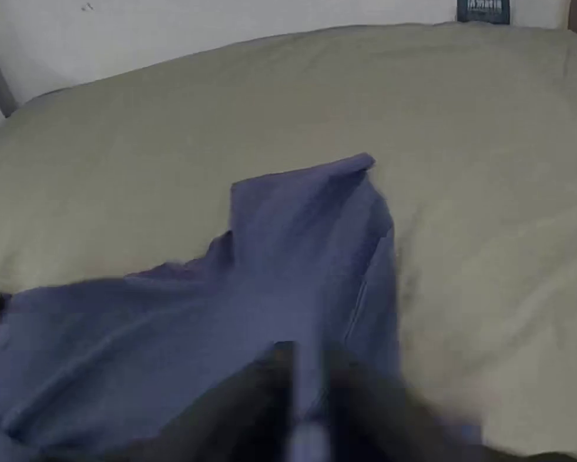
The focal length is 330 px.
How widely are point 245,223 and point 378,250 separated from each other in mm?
135

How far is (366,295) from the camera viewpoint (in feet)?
0.891

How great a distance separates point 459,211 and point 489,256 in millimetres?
61

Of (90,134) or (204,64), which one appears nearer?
(90,134)

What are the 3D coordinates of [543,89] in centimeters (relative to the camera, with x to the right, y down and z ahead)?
(43.0, -23.3, 41.8)

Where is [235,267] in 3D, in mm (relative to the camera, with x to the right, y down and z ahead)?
(-49, 34, 310)

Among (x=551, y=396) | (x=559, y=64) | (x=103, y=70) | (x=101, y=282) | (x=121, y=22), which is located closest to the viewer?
(x=551, y=396)

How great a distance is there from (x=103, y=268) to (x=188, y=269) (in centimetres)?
12.3

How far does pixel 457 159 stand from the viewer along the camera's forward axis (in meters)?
0.361

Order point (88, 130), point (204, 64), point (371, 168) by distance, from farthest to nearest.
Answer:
point (204, 64) → point (88, 130) → point (371, 168)

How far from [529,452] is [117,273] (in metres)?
0.422

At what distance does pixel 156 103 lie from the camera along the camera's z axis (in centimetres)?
65.2

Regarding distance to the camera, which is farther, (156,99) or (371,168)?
(156,99)

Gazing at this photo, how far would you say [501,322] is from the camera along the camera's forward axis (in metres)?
0.234

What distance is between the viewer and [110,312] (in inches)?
11.83

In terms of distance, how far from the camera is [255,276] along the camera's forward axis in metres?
0.301

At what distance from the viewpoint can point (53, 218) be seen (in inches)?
17.53

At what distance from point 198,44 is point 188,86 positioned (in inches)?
14.86

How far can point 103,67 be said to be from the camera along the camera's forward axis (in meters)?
1.010

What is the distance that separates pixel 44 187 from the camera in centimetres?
51.6

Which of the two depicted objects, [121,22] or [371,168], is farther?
[121,22]

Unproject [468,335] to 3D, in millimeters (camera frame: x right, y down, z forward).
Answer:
(143, 88, 236)

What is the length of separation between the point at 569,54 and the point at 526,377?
721 mm
